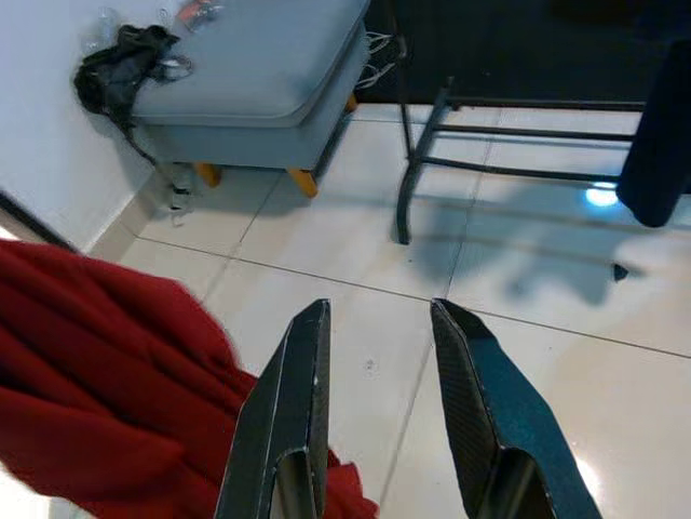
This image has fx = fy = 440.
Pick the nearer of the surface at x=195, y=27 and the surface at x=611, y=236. The surface at x=611, y=236
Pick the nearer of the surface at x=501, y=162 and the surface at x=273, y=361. The surface at x=273, y=361
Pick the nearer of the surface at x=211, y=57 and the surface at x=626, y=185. The surface at x=626, y=185
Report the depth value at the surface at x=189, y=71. Approximately 94.0 cm
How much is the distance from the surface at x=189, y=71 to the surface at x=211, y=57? Approximately 5.8 cm
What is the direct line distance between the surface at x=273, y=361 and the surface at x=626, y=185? Approximately 71.3 cm
